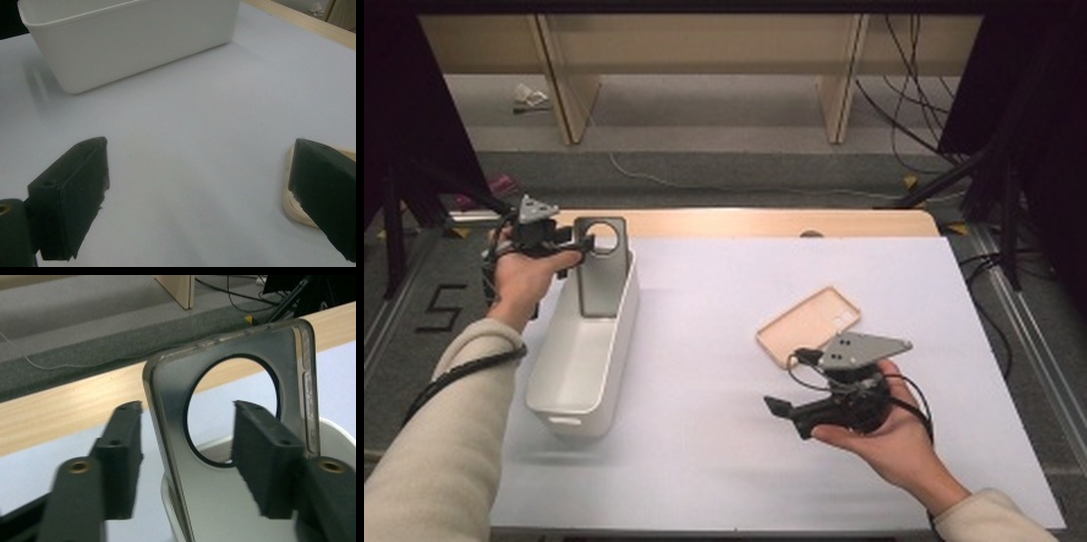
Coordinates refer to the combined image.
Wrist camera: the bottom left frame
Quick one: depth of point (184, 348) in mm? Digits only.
103
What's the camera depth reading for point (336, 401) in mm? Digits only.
282
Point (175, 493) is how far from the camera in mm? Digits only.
110
